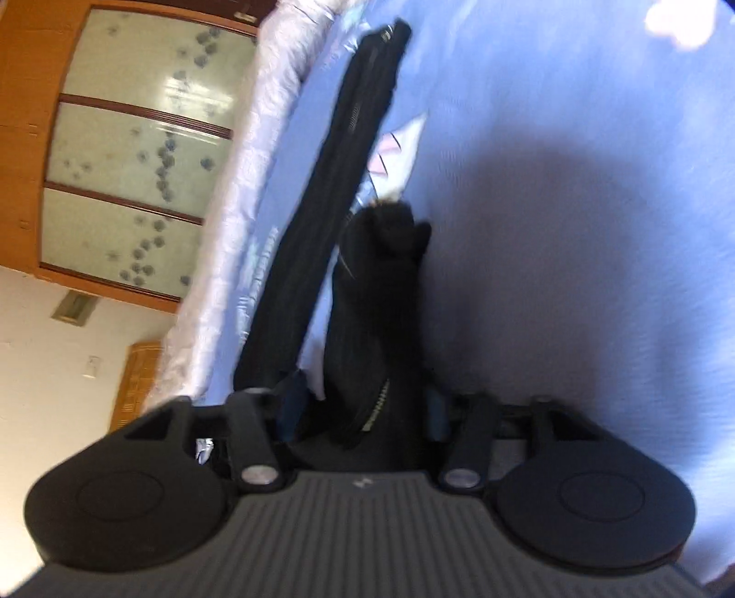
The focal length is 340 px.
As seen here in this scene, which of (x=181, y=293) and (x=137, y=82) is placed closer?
(x=137, y=82)

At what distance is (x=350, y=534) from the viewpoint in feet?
0.143

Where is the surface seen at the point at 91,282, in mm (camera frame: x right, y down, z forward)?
(-1915, -116, 1944)

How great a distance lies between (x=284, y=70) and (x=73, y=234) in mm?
2098

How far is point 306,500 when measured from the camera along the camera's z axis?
2.00 inches

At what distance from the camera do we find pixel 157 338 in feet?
6.374

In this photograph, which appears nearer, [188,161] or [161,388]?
[161,388]

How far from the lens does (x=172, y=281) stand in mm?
2232

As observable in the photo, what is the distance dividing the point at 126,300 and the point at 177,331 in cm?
82.0

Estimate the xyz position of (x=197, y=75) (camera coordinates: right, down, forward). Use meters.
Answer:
(-0.924, -1.301, 1.536)

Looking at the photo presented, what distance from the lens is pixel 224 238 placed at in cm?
88.1

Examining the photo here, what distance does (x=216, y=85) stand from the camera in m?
1.615

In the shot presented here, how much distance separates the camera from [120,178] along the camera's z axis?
5.609 feet

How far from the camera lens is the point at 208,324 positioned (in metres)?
1.009

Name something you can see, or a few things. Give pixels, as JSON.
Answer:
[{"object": "sheet", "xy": [574, 230]}, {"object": "black pants", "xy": [331, 221]}]

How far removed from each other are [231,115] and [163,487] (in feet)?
7.119

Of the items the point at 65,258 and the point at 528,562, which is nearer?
the point at 528,562

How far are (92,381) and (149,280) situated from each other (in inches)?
36.82
